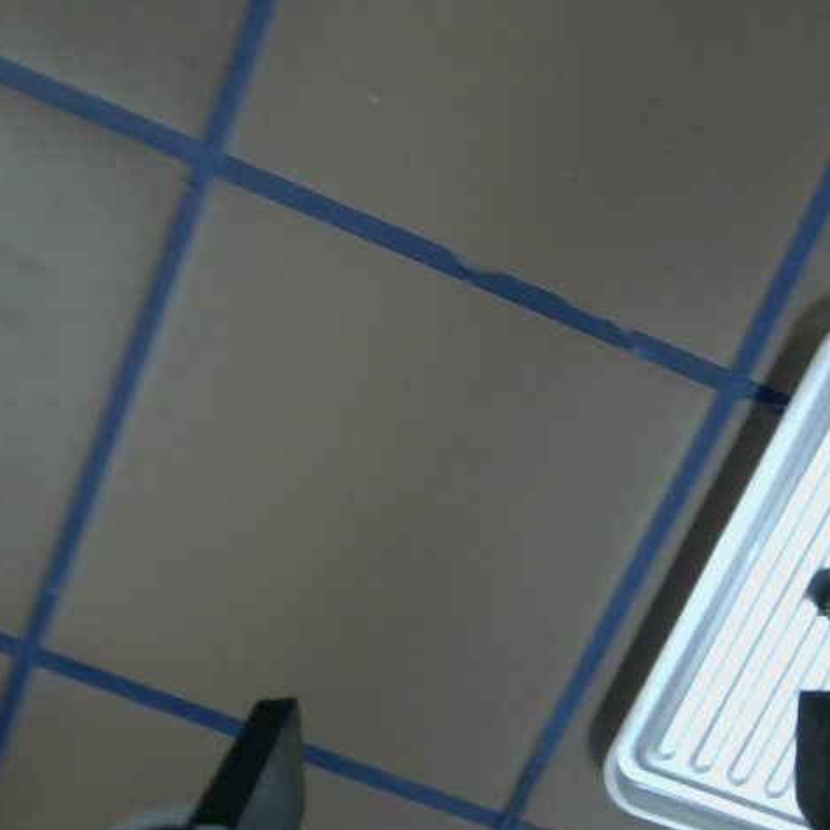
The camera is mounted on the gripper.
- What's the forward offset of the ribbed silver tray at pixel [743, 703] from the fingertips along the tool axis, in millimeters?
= 216
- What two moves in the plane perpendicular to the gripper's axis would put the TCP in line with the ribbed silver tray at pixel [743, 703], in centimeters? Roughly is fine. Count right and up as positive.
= 11, -10
